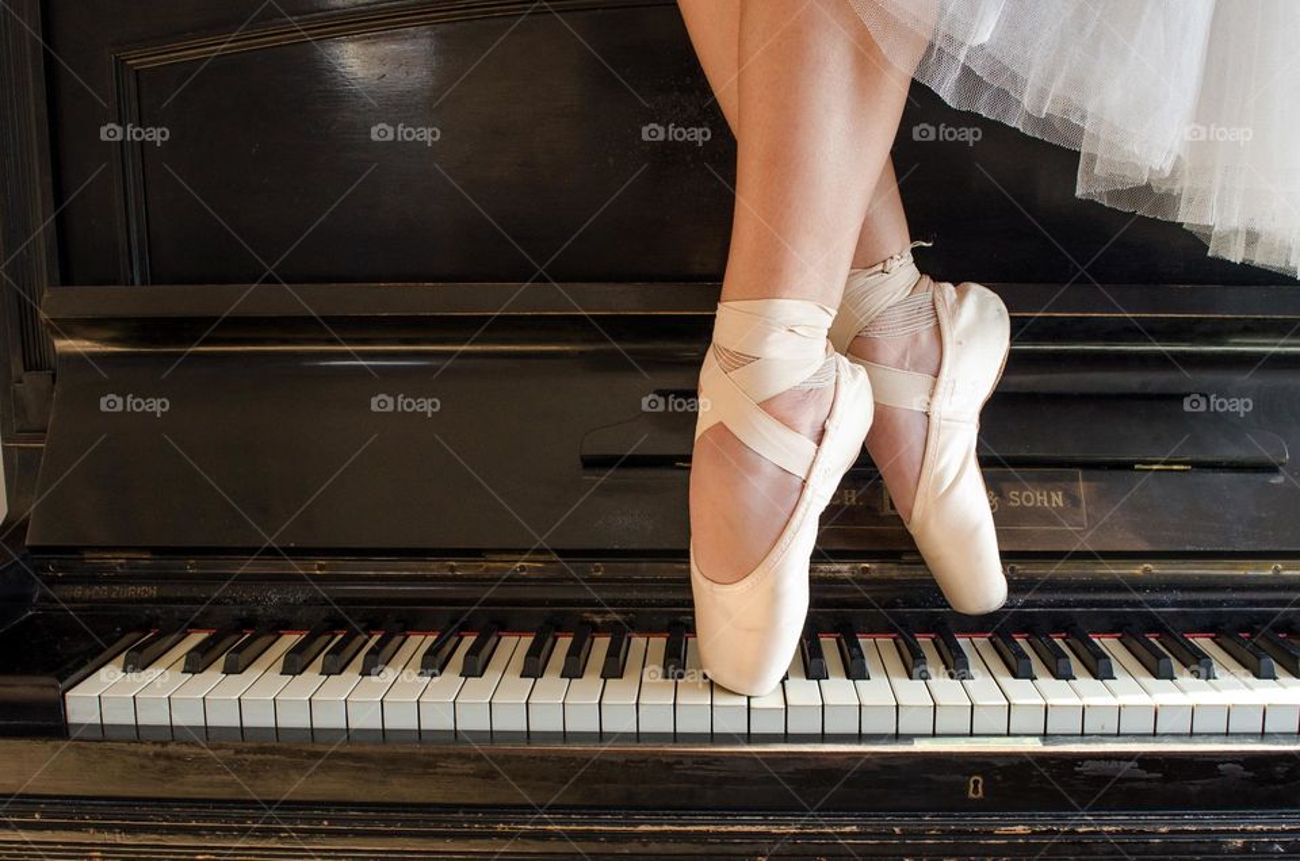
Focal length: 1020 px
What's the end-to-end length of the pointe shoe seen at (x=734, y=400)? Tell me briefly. Somewhere around 251 millimetres.
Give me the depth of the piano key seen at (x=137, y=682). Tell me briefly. About 710 millimetres.
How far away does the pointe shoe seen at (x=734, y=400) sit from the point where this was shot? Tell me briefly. 632 millimetres from the camera.
